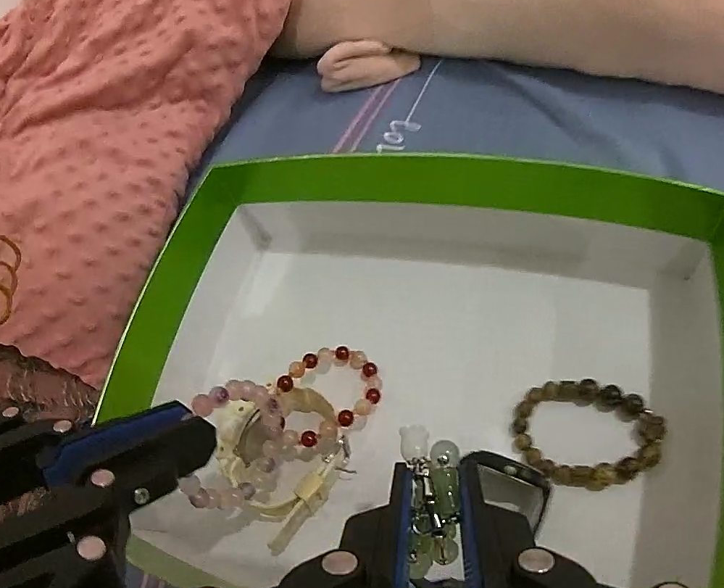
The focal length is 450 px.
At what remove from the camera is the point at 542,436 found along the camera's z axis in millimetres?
185

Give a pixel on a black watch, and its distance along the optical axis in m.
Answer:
[522, 489], 0.163 m

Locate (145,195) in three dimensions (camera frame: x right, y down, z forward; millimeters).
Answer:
(-165, -79, 305)

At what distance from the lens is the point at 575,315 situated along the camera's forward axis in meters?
0.21

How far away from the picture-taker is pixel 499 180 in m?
0.20

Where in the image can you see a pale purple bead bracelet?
(243, 420)

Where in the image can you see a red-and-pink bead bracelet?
(338,391)

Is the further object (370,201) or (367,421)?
(370,201)

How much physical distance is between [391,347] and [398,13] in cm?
28.7

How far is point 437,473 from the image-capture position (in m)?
0.11

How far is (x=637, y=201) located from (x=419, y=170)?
4.04 inches

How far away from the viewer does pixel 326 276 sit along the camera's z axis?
0.881 ft

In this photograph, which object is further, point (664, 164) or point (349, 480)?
point (664, 164)

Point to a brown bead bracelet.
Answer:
[591, 431]

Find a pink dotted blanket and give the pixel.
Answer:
(84,130)

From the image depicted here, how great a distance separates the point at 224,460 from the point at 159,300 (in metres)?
0.09

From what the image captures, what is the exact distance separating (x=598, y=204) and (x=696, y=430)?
11.4cm

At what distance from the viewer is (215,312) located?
0.26 metres

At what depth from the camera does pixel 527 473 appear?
15.2 cm

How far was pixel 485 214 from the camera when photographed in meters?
0.21

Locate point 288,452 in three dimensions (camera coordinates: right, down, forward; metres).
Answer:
(-0.036, 0.072, 0.196)

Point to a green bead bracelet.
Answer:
(439, 507)

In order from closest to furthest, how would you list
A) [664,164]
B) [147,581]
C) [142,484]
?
[142,484], [147,581], [664,164]
